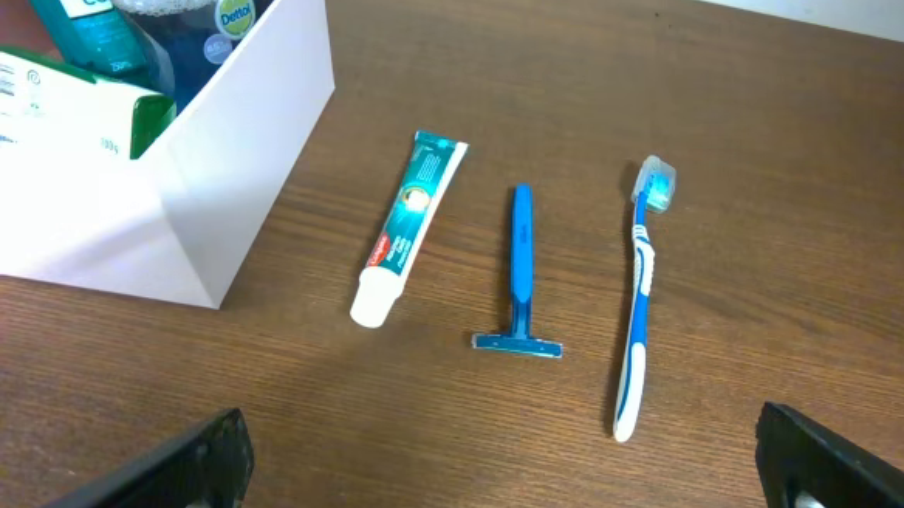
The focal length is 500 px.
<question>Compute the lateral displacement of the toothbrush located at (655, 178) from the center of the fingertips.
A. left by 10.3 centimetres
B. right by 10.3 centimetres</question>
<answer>B</answer>
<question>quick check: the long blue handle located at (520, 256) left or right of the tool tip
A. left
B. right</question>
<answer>B</answer>
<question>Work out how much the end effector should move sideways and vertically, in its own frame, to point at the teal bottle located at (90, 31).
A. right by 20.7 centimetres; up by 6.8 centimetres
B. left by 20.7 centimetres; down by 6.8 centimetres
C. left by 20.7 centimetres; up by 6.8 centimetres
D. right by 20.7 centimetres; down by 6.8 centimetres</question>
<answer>C</answer>
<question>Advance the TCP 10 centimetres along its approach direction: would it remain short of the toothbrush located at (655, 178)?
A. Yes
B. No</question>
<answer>A</answer>
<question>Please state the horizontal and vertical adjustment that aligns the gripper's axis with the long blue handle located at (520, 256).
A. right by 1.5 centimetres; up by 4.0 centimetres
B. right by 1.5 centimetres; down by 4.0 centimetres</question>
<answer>B</answer>
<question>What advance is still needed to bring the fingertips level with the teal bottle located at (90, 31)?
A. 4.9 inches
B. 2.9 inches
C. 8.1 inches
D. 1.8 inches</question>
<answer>C</answer>
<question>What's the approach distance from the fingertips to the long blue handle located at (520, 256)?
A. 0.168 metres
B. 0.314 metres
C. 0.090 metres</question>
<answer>A</answer>
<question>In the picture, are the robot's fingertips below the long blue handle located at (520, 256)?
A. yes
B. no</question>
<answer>A</answer>
